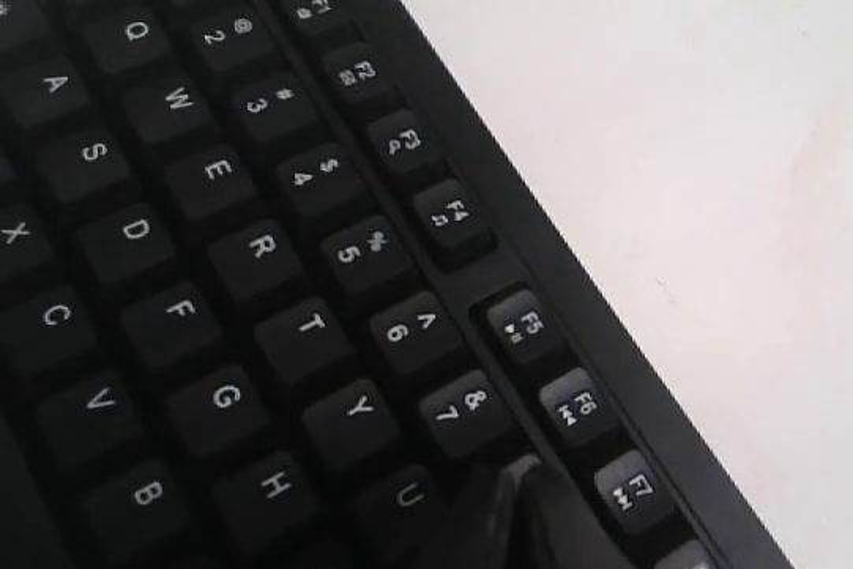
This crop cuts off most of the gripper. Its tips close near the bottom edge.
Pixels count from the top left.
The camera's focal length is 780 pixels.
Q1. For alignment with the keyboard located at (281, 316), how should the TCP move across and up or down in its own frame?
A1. left by 4.3 centimetres, up by 2.7 centimetres

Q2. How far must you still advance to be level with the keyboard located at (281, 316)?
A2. 4.0 centimetres

